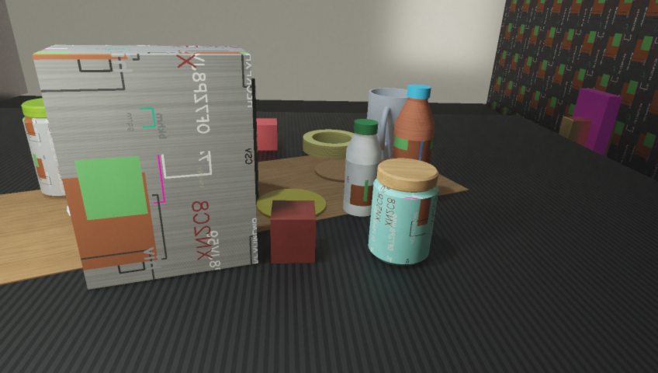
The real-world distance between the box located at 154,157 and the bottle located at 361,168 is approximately 9.9 inches.
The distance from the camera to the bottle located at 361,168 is 20.5 inches.
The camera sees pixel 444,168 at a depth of 28.7 inches.
